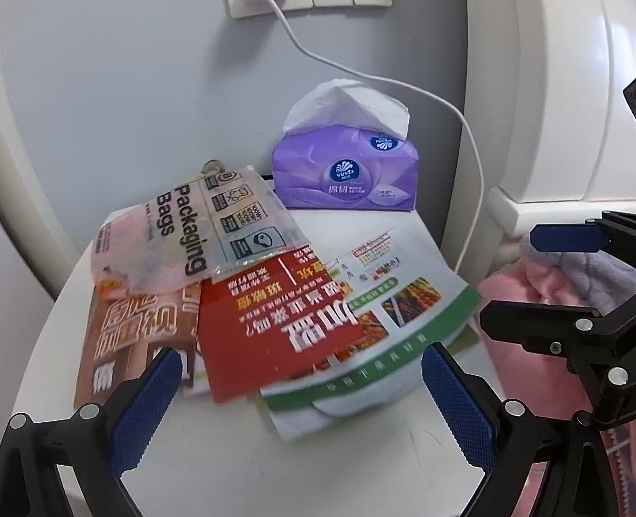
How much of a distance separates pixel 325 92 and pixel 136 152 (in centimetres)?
24.1

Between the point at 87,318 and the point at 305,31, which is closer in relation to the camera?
the point at 87,318

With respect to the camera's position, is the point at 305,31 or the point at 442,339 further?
the point at 305,31

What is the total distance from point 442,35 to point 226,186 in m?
0.31

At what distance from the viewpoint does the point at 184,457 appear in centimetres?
12.4

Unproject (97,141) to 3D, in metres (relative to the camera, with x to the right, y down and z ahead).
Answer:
(-0.274, -0.152, 0.276)

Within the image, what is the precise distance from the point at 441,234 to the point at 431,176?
10.5 centimetres

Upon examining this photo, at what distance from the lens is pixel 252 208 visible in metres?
0.26

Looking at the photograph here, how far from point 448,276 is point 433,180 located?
0.24 m

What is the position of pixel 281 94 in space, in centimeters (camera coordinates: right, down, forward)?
(-3.9, -18.3, 29.4)

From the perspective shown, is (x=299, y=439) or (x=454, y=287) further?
(x=454, y=287)

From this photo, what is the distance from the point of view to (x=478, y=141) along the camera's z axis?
0.901 ft

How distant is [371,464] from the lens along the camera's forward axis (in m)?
0.12

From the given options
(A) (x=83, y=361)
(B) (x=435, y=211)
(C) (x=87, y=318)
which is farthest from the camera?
(B) (x=435, y=211)

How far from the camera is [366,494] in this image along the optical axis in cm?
11.1

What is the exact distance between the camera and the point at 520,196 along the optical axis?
0.716ft

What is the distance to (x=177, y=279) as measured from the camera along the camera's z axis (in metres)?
0.20

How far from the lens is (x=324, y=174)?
259 mm

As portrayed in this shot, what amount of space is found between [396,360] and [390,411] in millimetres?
32

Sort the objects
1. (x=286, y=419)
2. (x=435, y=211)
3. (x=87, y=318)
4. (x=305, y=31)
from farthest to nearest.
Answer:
(x=435, y=211) → (x=305, y=31) → (x=87, y=318) → (x=286, y=419)

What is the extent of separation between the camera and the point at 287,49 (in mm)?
259

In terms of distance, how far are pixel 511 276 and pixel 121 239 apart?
0.38m

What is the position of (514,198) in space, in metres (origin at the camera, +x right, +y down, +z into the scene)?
(0.181, -0.056, 0.225)
